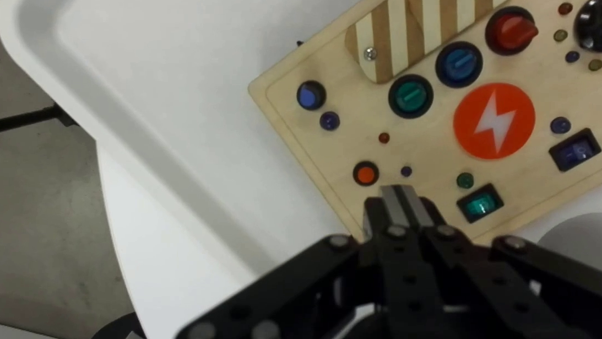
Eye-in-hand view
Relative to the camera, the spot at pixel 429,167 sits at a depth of twenty-one centimetres.
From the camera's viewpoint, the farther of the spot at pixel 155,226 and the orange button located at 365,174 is the spot at pixel 155,226.
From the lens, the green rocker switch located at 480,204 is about twenty centimetres away.
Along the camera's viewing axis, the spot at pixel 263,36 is twenty-three centimetres out.
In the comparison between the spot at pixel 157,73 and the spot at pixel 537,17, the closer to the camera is the spot at pixel 537,17.
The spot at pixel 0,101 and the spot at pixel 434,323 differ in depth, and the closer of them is the spot at pixel 434,323.
